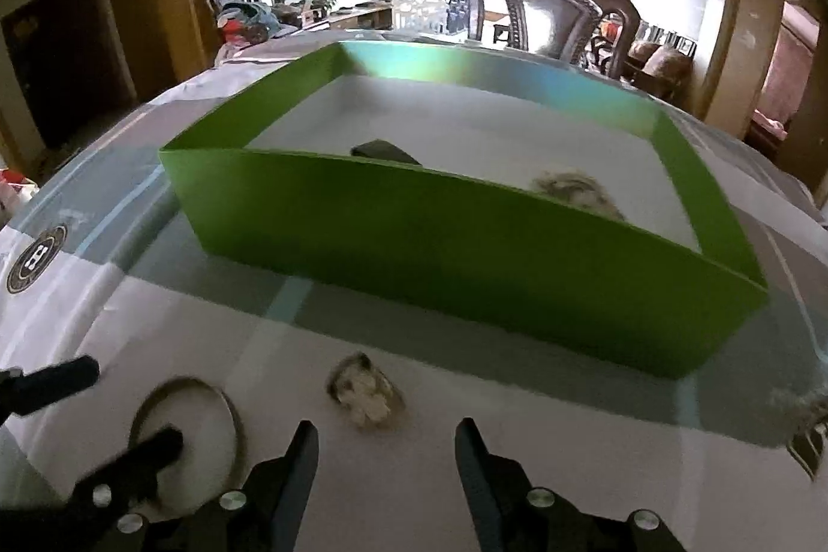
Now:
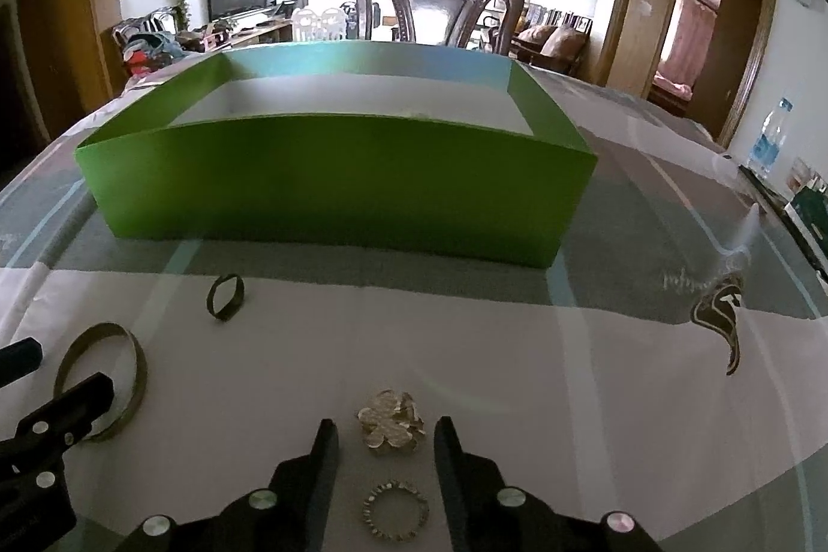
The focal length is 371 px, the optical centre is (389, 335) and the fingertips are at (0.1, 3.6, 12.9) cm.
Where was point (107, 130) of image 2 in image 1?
[197, 128]
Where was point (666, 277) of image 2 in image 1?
[773, 391]
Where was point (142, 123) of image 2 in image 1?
[239, 120]
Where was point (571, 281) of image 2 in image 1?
[698, 401]
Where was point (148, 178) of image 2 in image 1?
[248, 203]
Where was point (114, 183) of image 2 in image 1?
[203, 194]
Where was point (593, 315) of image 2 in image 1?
[710, 444]
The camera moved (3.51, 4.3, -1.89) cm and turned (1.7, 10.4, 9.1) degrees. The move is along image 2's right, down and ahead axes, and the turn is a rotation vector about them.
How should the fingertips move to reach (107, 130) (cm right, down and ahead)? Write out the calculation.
In image 1: (197, 128)
Lens distortion: too large to triangulate
Depth by eye ≈ 15.4 cm
Right of the camera ≈ -17.7 cm
Down from the camera ≈ -12.9 cm
Offset = (right, down, depth) − fingertips = (-17.7, -12.9, 15.4) − (0.1, 3.6, 12.9) = (-17.8, -16.5, 2.5) cm
Between the fingers? no
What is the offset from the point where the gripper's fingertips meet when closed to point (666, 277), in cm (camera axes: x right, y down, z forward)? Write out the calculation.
In image 1: (773, 391)
Lens distortion: too large to triangulate
Depth by eye ≈ 19.7 cm
Right of the camera ≈ 18.8 cm
Down from the camera ≈ -3.9 cm
Offset = (right, down, depth) − fingertips = (18.8, -3.9, 19.7) − (0.1, 3.6, 12.9) = (18.7, -7.5, 6.8) cm
Between the fingers? no
